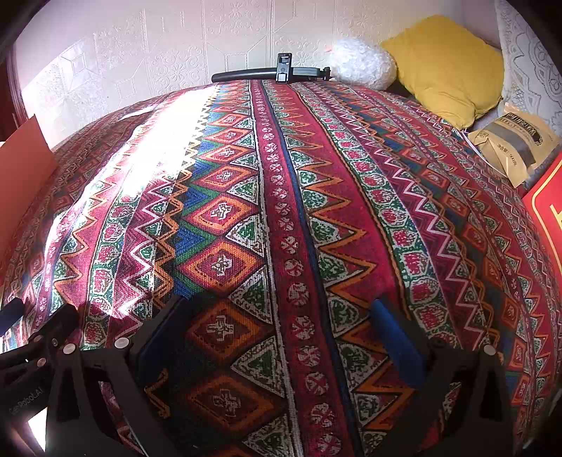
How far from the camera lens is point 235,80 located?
1.679 feet

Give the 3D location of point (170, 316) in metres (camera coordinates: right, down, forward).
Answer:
(-0.056, 0.043, 0.097)

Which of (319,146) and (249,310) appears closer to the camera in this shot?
(249,310)

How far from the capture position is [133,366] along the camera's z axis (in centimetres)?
6.1

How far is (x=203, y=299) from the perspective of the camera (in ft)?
0.416

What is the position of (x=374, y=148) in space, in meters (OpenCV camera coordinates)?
(0.126, -0.113, 0.249)

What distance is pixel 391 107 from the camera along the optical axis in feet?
1.294

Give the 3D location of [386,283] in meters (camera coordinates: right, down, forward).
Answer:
(0.074, 0.034, 0.133)

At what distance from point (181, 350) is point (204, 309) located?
31mm

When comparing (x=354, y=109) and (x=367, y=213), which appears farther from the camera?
(x=354, y=109)

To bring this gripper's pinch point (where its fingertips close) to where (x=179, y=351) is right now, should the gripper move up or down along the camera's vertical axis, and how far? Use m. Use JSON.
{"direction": "down", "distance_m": 0.034}

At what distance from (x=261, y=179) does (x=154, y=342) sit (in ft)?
0.533

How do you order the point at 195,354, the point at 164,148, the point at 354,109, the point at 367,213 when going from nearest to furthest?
1. the point at 195,354
2. the point at 367,213
3. the point at 164,148
4. the point at 354,109

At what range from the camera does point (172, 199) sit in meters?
0.182

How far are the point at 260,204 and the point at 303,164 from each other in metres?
0.074

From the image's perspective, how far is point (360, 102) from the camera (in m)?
0.385

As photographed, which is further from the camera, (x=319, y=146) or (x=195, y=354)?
(x=319, y=146)

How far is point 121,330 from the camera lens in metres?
0.107

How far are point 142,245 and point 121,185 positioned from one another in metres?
0.106

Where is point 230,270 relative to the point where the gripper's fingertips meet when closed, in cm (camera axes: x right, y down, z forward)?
(-3.3, -1.3, 1.1)

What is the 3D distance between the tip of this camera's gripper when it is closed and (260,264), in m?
0.025

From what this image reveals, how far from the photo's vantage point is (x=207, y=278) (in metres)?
0.136

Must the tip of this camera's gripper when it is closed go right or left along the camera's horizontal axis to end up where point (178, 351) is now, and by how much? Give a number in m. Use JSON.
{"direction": "left", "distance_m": 0.061}

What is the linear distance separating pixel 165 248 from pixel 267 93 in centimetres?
38.8

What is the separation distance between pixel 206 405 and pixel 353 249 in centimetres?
14.3

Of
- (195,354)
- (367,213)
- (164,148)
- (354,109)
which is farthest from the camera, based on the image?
(354,109)

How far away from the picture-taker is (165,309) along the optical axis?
100 mm
